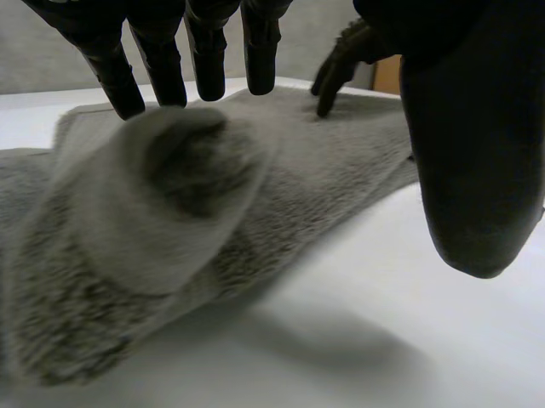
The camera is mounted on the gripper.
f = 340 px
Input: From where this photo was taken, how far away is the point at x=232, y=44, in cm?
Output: 82.0 cm
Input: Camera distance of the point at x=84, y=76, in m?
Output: 0.615 m
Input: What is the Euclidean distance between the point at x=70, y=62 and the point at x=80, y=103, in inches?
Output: 5.3 in
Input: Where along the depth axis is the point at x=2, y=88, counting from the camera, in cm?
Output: 53.9 cm
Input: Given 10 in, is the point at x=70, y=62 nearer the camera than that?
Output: no
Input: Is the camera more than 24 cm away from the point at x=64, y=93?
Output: yes
